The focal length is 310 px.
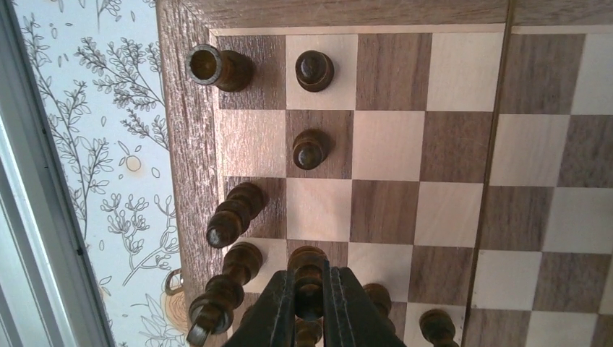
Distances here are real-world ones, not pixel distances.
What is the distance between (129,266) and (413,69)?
19.5 cm

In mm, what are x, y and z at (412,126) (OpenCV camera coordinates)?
(45, -21, 133)

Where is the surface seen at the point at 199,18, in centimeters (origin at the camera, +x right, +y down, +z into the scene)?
(-4.6, -6.7, 13.1)

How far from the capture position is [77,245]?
20.7cm

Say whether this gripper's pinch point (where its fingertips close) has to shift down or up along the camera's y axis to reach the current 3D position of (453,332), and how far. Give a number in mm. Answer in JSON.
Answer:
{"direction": "down", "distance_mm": 39}

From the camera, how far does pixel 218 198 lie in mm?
150

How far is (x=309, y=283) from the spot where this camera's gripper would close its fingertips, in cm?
0.2

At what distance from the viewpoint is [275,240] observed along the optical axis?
15.1 centimetres

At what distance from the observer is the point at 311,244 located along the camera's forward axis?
0.492 ft

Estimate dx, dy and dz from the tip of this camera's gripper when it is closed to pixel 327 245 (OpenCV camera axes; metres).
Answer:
(0.007, -0.001, 0.054)

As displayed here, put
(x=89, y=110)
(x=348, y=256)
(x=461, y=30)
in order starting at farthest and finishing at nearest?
1. (x=89, y=110)
2. (x=348, y=256)
3. (x=461, y=30)

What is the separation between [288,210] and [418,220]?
61 mm

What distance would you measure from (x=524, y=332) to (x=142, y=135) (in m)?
0.222

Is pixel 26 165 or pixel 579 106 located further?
pixel 26 165

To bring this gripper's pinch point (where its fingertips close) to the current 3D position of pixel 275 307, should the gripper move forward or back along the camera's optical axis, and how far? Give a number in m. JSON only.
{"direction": "back", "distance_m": 0.027}

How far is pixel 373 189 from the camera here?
0.141 meters

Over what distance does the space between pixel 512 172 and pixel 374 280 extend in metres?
0.078

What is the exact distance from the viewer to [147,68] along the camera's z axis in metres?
0.162

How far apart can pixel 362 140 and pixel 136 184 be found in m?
0.131

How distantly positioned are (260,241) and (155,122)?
87mm

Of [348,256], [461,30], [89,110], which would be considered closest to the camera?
[461,30]

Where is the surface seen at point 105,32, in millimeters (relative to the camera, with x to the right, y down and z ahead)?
(-105, -75, 160)

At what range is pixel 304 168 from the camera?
11.5 cm

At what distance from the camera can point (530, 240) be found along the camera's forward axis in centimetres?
13.9

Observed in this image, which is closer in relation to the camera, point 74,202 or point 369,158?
point 369,158

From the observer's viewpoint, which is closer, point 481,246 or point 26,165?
point 481,246

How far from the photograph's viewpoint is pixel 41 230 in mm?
189
